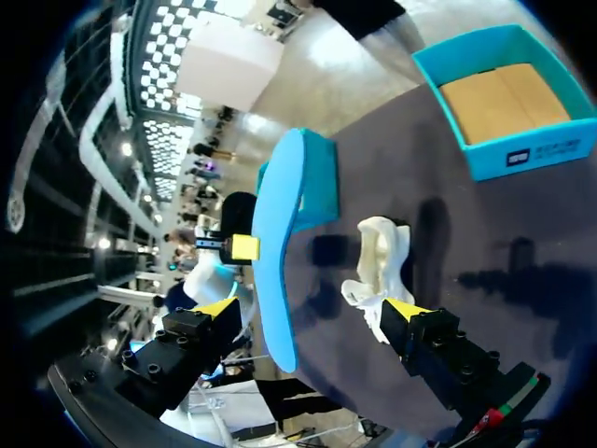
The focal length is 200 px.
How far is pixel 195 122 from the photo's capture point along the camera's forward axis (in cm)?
547.5

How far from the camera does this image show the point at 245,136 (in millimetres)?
4769

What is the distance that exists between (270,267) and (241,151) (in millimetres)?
5432

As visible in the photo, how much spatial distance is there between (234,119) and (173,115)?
2473mm

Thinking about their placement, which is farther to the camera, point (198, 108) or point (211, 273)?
point (198, 108)

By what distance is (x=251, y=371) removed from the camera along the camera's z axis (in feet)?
9.624

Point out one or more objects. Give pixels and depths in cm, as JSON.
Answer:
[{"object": "shoe", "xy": [378, 257], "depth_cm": 45.0}, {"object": "insole", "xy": [275, 253], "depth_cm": 16.6}]

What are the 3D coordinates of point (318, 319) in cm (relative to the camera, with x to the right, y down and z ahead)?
(2.3, 30.9, 62.4)

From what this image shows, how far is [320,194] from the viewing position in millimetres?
581

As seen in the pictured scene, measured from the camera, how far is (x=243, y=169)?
4307 millimetres

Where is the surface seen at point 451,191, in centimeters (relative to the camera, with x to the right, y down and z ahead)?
(30.4, -8.2, 34.2)

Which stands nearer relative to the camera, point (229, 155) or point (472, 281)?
point (472, 281)

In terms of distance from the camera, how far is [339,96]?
193.0cm

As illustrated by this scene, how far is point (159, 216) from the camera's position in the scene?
5469 mm

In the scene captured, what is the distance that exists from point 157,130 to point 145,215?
3139 millimetres

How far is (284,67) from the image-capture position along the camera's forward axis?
3.728 m

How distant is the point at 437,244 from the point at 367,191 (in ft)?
0.815
